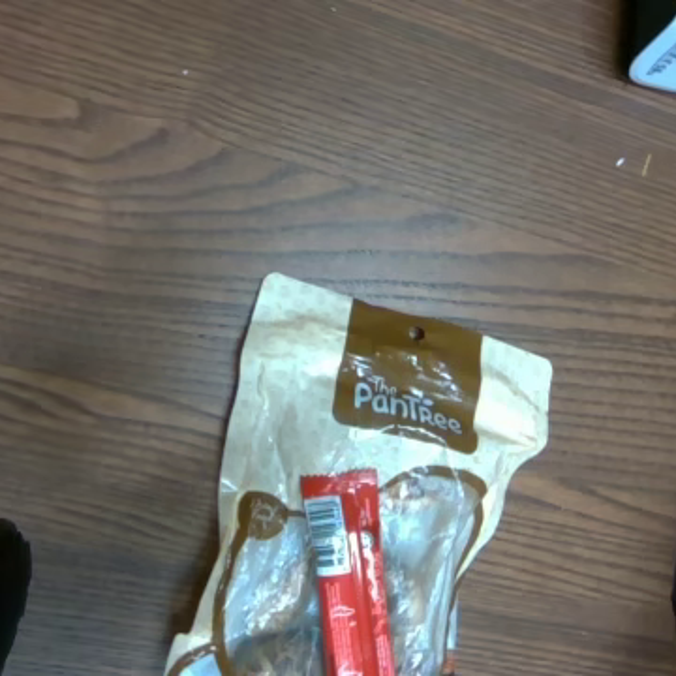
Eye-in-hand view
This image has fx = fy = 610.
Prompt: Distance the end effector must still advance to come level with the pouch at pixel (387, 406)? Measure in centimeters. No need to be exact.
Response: 16

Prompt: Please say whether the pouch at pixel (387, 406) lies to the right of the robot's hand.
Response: Yes

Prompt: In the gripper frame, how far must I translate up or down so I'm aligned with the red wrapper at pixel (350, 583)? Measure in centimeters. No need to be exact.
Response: down by 14

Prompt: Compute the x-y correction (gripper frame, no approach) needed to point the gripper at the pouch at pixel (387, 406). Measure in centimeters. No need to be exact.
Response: right by 2 / down by 7

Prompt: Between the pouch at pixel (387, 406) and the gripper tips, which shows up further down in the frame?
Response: The gripper tips

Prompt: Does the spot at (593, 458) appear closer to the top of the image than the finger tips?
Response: Yes

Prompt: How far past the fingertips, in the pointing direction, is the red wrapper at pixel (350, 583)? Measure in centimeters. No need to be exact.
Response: 12

